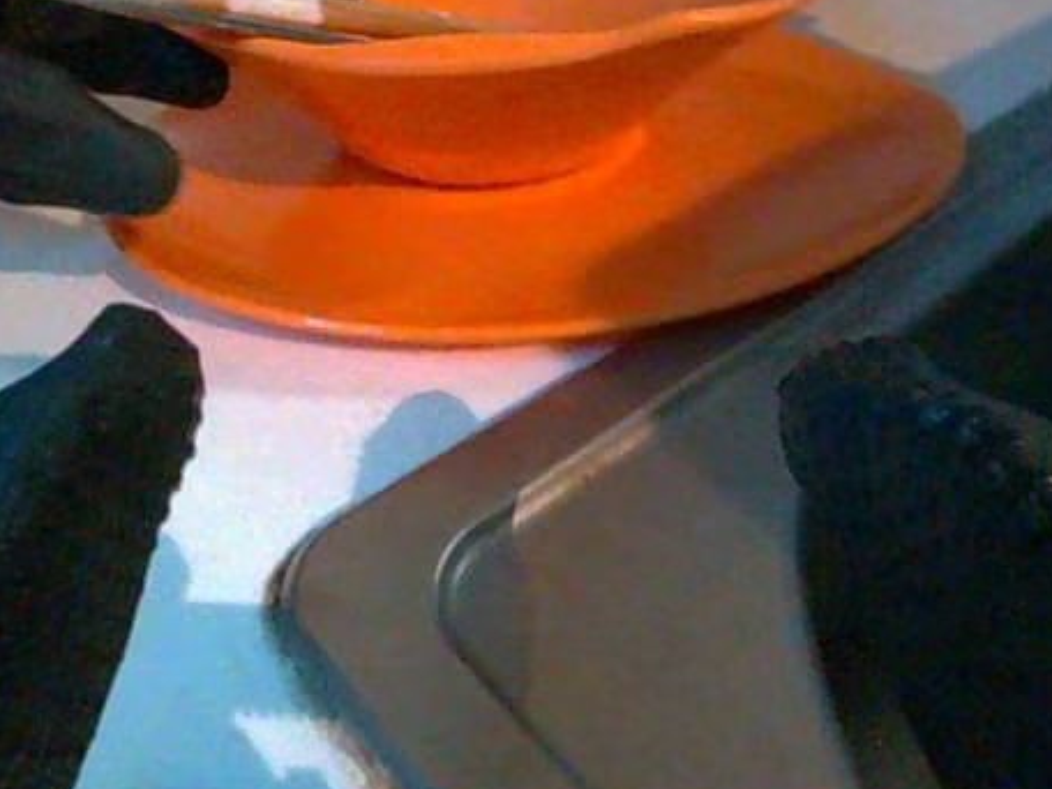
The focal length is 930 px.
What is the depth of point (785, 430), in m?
0.10
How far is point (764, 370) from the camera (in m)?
0.19
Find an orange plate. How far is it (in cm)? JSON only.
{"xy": [799, 155], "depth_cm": 24.4}
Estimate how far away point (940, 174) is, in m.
0.22
